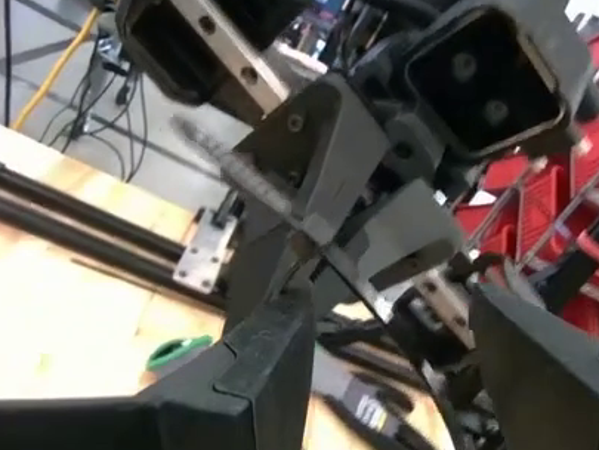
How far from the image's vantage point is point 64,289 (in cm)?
55.7

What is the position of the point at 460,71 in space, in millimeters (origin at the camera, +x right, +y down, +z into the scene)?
(53, -51, 153)

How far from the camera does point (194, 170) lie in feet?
8.747

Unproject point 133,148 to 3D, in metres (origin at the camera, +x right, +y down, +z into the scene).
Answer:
(-0.831, -0.388, 2.533)

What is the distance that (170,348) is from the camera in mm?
524

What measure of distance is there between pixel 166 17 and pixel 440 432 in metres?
0.643

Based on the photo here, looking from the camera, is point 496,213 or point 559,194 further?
point 496,213

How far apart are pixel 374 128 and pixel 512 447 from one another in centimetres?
9.7

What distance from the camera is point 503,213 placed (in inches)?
94.45

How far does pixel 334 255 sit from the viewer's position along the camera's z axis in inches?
5.36

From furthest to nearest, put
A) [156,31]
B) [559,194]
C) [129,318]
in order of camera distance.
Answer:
1. [559,194]
2. [129,318]
3. [156,31]

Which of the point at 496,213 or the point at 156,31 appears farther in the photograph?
the point at 496,213

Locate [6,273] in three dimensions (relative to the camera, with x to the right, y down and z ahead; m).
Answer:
(-0.307, 0.051, 0.540)

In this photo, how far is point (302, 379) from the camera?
0.088 m

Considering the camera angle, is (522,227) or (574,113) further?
(522,227)

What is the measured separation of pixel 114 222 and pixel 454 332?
0.552 meters

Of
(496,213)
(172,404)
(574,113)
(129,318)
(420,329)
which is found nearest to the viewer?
(172,404)

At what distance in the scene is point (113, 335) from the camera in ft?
1.761

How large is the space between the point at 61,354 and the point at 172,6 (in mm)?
429

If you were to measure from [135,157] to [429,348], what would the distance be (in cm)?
246.4

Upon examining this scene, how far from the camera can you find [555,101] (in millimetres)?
142

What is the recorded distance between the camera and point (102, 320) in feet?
1.795

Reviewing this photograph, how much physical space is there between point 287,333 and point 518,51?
0.116m
